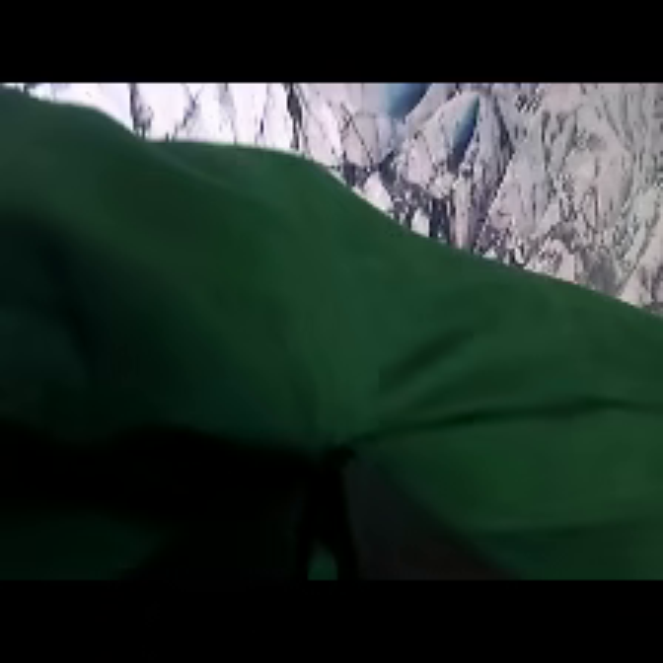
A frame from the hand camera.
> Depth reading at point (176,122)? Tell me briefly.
Around 29.0 centimeters.
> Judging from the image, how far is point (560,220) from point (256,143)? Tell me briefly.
roughly 24.4 centimeters
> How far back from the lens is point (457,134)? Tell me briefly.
Estimated at 40.2 centimeters.
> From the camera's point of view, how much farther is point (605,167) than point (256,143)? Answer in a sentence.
It's 19.0 centimeters farther away.
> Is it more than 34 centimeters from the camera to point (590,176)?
Yep
